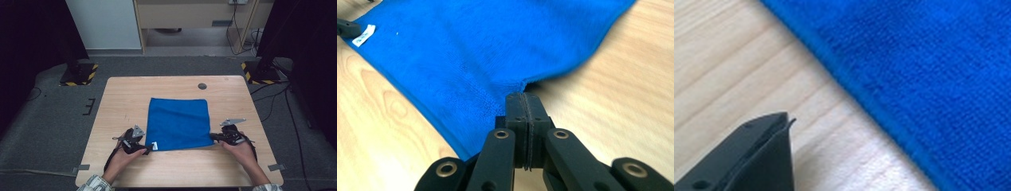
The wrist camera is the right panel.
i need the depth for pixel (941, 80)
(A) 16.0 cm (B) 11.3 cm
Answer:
(B) 11.3 cm
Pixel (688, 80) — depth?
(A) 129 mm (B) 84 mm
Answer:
(A) 129 mm
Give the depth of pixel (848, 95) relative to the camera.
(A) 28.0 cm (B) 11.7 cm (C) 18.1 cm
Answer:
(B) 11.7 cm
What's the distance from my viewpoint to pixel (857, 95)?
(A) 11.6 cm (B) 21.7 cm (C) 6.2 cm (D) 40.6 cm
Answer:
(A) 11.6 cm
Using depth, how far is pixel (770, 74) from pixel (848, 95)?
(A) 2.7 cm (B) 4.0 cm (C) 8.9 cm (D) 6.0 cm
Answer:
(A) 2.7 cm
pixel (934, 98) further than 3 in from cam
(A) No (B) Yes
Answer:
(B) Yes
